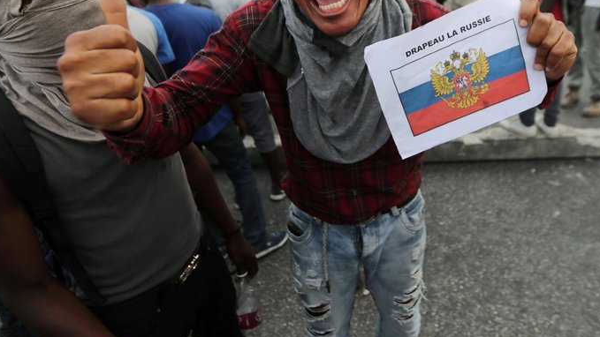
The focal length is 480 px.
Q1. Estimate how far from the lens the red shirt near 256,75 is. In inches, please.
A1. 34.7

